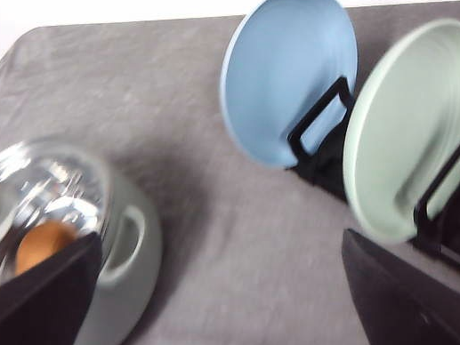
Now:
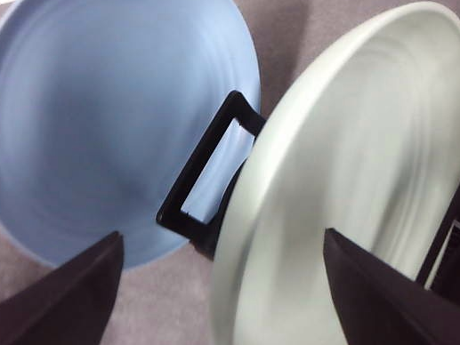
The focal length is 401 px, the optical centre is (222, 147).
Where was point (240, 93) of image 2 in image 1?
[345, 78]
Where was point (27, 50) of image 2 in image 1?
[252, 27]
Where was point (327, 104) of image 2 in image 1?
[407, 61]
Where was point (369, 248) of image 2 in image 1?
[414, 163]
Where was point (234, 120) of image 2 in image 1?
[337, 95]
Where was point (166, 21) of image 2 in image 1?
[312, 30]
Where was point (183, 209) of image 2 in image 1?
[301, 139]
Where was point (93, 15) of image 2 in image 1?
[281, 18]
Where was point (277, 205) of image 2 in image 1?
[380, 95]
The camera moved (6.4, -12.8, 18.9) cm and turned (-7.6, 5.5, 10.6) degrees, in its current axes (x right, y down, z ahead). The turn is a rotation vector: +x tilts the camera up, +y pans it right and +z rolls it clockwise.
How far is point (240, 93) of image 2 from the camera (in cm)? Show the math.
In image 1: (345, 78)
Lens distortion: small
Without the rotation = (345, 78) rotated by (7.6, -5.5, -10.6) degrees = (288, 6)
Shift in y = 6 - 93 = -87 px
Pixels from centre = 6 - 147 = -141 px
Depth = (focal length * move down - pixels from centre * move ahead) / shift = (401 * (-12.8) - (-141) * 18.9) / (-87) = (-5132.8 - (-2664.9)) / (-87) = -2467.9 / (-87) = 28.4 cm
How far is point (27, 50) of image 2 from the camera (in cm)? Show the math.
In image 1: (252, 27)
Lens distortion: small
Without the rotation = (252, 27) rotated by (7.6, -5.5, -10.6) degrees = (185, -34)
Shift in x = 185 - 27 = 158 px
Pixels from centre = 185 - 222 = -37 px
Depth = (focal length * move right - pixels from centre * move ahead) / shift = (401 * 6.4 - (-37) * 18.9) / 158 = (2566.4 - (-699.3)) / 158 = 3265.7 / 158 = 20.7 cm
